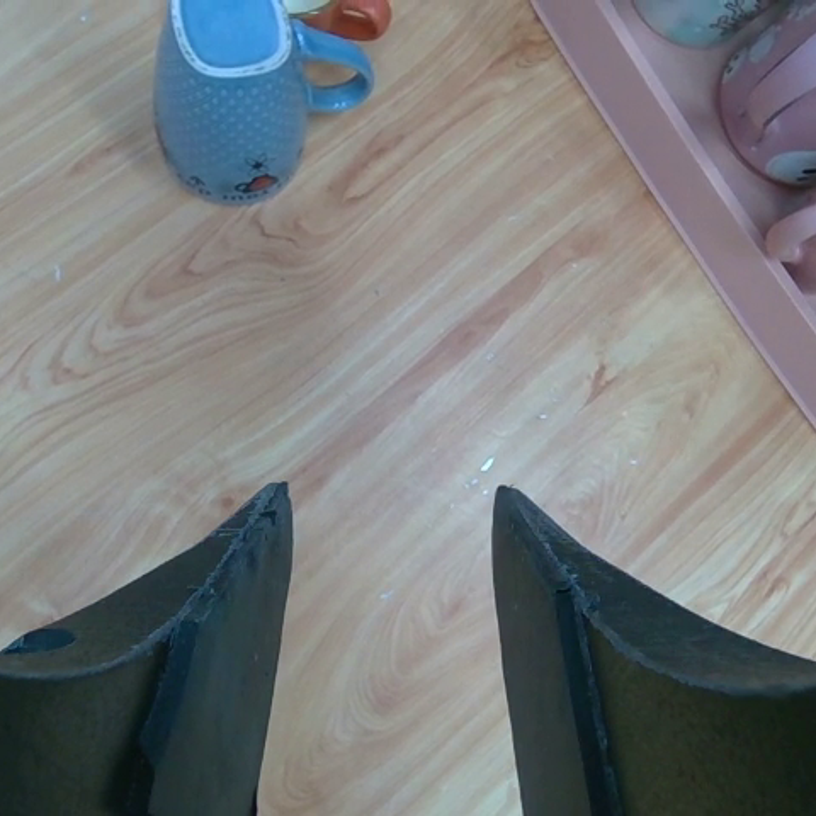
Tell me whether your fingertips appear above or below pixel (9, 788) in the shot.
The fingertips appear above pixel (9, 788) in the shot.
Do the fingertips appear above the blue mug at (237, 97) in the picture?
No.
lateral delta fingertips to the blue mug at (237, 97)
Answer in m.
Measured sideways from the fingers, the position of the blue mug at (237, 97) is 0.060 m left.
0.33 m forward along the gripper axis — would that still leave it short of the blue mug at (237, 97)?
no
